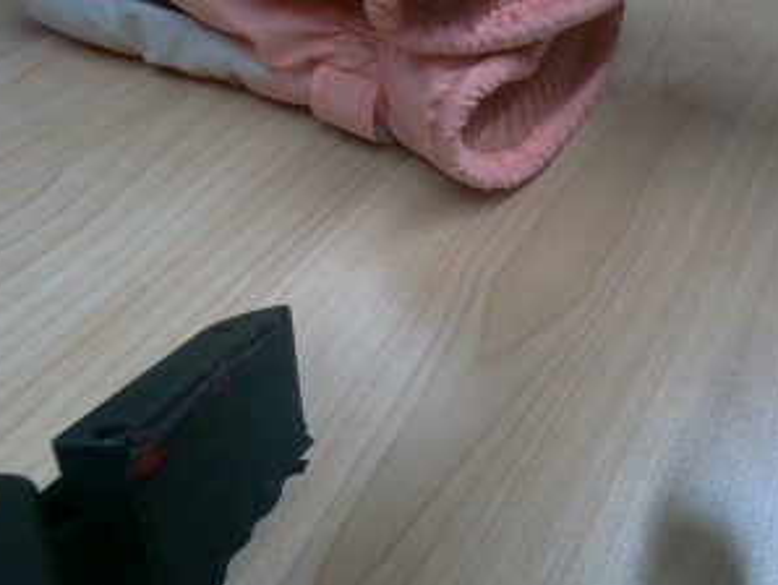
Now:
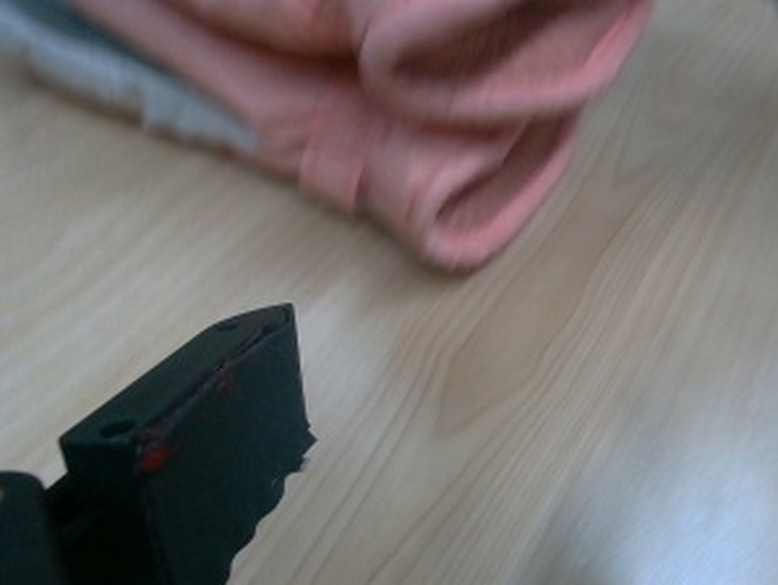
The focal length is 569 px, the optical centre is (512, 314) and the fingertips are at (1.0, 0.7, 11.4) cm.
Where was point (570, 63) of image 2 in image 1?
out of view
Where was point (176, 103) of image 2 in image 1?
[176, 32]
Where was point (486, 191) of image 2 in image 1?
[523, 104]
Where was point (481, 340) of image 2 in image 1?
[525, 259]
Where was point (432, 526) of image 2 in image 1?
[481, 460]
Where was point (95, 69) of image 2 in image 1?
[89, 3]
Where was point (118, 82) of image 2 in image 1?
[116, 13]
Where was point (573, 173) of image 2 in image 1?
[620, 77]
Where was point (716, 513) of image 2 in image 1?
out of view
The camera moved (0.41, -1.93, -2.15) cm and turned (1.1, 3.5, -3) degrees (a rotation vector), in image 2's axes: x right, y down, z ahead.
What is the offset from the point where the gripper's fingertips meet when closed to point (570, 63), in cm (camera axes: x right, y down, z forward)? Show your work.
Match in image 1: out of view, so can't triangulate
Estimated depth ≈ 16.5 cm
Right of the camera = (x − centre x) × depth / focal length = (570 − 512) × 16.5 / 569 = 1.7 cm
Down from the camera = (y − centre y) × depth / focal length = (63 − 314) × 16.5 / 569 = -7.3 cm
Offset = (right, down, depth) − fingertips = (1.7, -7.3, 16.5) − (1.0, 0.7, 11.4) = (0.7, -8.0, 5.1) cm
Between the fingers? no
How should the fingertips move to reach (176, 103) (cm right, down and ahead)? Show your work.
Match in image 1: (176, 32)
Lens distortion: small
Corrected for the turn = (176, 32) rotated by (-1.1, -3.5, 3) degrees = (147, 16)
Shift in y = 16 − 103 = -87 px
Pixels from centre = 16 − 314 = -298 px
Depth = (focal length × move down − pixels from centre × move ahead) / shift = (569 × (-1.93) − (-298) × (-2.15)) / (-87) = (-1098.17 − 640.7) / (-87) = -1738.87 / (-87) = 20.0 cm
Right of the camera = (x − centre x) × depth / focal length = (176 − 512) × 20.0 / 569 = -11.8 cm
Down from the camera = (y − centre y) × depth / focal length = (103 − 314) × 20.0 / 569 = -7.4 cm
Offset = (right, down, depth) − fingertips = (-11.8, -7.4, 20.0) − (1.0, 0.7, 11.4) = (-12.8, -8.1, 8.6) cm
Between the fingers? no
